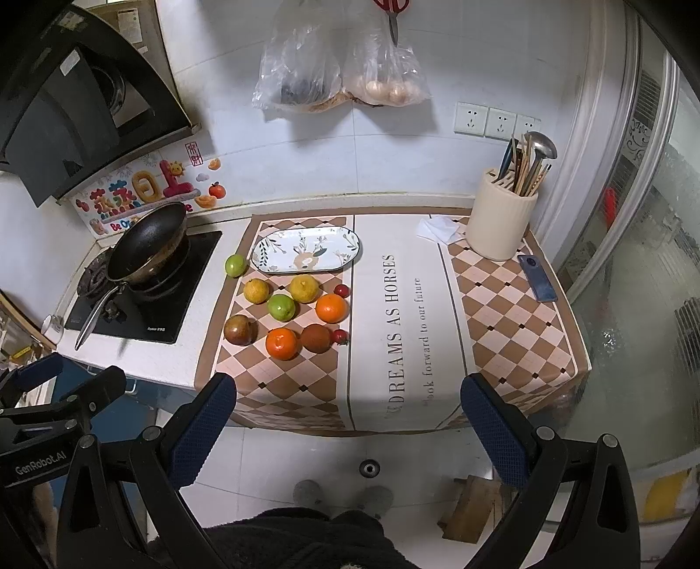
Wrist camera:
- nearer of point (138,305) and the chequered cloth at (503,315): the chequered cloth at (503,315)
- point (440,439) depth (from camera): 106 cm
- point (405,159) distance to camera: 67 cm
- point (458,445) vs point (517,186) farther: point (458,445)
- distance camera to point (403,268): 64 cm
